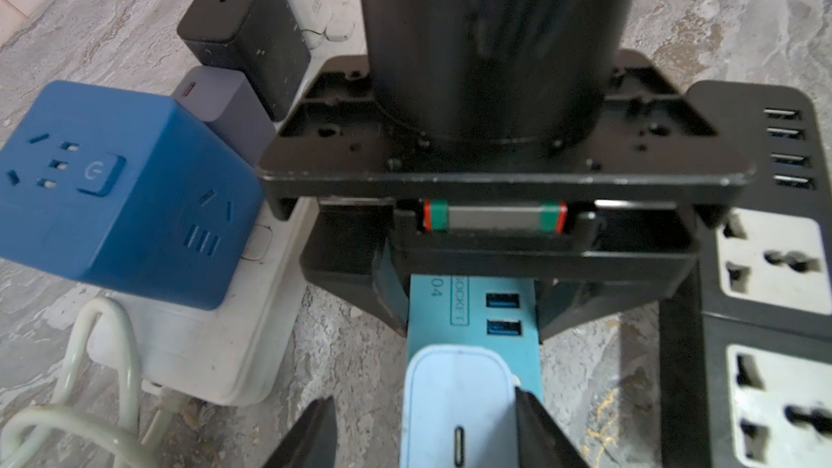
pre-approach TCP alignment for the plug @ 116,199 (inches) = left by 4 and up by 2
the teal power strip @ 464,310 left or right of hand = right
